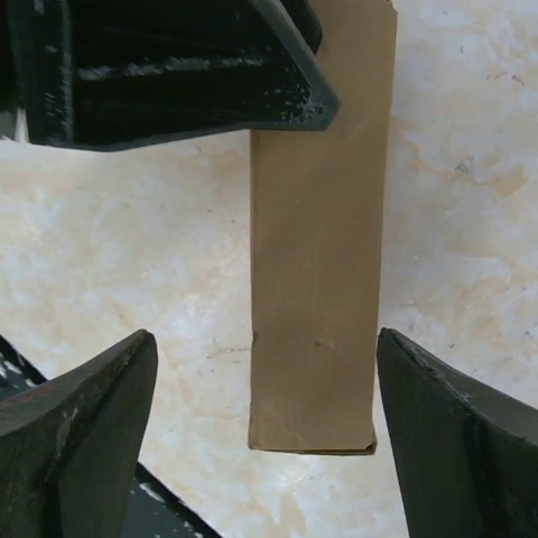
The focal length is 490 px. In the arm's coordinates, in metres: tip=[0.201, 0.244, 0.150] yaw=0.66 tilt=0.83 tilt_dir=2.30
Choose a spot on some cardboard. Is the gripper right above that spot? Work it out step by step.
Cardboard: pixel (316, 168)
Going straight down, the gripper lands at: (275, 322)
Error right in the picture: about 0.015 m
Error up in the picture: about 0.057 m
Picture right, in the arm's axes = (cos(yaw), sin(yaw)) = (cos(0.66), sin(0.66)) = (0.790, 0.613)
Picture up, in the arm's axes = (-sin(yaw), cos(yaw)) = (-0.613, 0.790)
Move = error right * picture right + error up * picture up = 0.015 * (0.790, 0.613) + 0.057 * (-0.613, 0.790) = (-0.023, 0.054) m
Target = tip + move = (0.201, 0.244) + (-0.023, 0.054) = (0.178, 0.298) m
Length of the move = sqrt((-0.023)^2 + 0.054^2) = 0.059 m
Lined up (within 0.02 m)? 0.059 >= 0.02, so no
